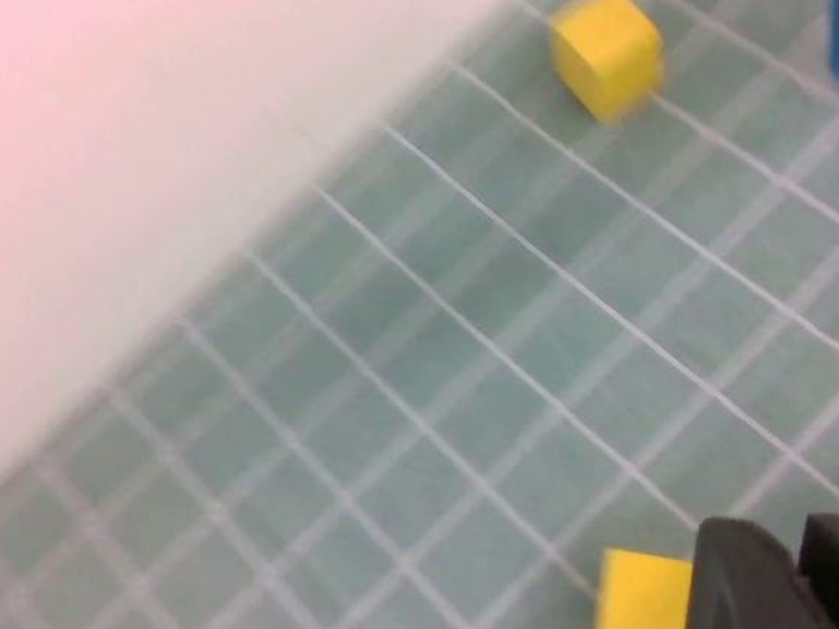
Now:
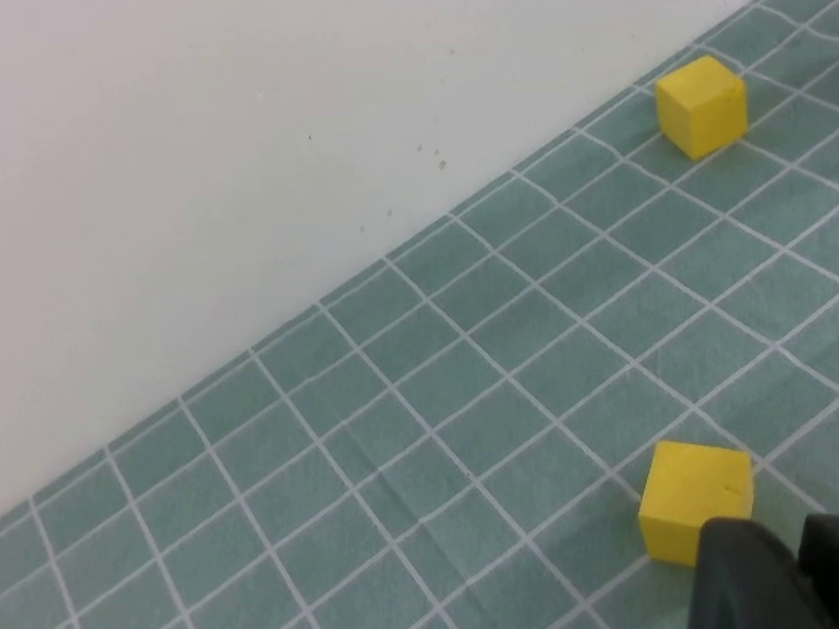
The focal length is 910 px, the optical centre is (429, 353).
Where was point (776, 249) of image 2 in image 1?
[704, 257]
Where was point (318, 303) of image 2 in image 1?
[184, 322]
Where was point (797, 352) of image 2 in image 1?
[735, 396]
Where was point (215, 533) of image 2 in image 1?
out of view
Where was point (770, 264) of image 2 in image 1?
[699, 278]
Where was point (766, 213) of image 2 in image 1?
[689, 205]
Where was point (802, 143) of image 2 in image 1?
[722, 103]
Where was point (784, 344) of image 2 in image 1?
[720, 386]
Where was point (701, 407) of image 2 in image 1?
[640, 469]
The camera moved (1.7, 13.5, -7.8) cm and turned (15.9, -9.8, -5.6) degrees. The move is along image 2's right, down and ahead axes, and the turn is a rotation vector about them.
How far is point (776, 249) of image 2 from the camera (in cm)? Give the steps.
In image 1: (704, 257)
Lens distortion: small
Corrected for the turn = (704, 257) rotated by (-15.9, 9.8, 5.6) degrees = (887, 552)
Disparity in y = 552 - 249 = 303 px
Pixels from centre = 552 - 353 = 199 px
Depth = (focal length * move down - pixels from centre * move ahead) / disparity = (910 * 13.5 - 199 * (-7.8)) / 303 = (12285 - (-1552.2)) / 303 = 13837.2 / 303 = 45.7 cm
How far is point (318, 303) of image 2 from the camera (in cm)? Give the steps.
In image 1: (184, 322)
Lens distortion: small
Corrected for the turn = (184, 322) rotated by (-15.9, 9.8, 5.6) degrees = (333, 560)
Disparity in y = 560 - 303 = 257 px
Pixels from centre = 560 - 353 = 207 px
Depth = (focal length * move down - pixels from centre * move ahead) / disparity = (910 * 13.5 - 207 * (-7.8)) / 257 = (12285 - (-1614.6)) / 257 = 13899.6 / 257 = 54.1 cm
